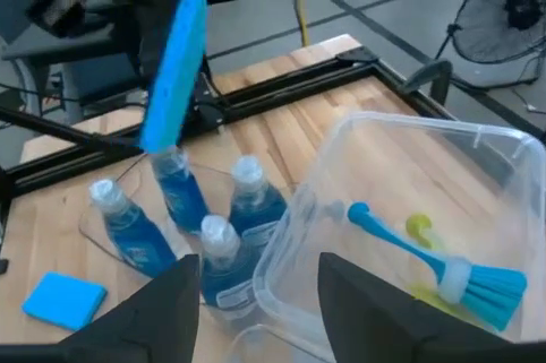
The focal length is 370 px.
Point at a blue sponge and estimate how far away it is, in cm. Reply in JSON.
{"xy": [62, 303], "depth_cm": 48.7}
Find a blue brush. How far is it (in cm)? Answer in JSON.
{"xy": [487, 287], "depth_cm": 23.6}
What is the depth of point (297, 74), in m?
0.728
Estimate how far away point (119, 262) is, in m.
0.531
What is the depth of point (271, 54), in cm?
258.1
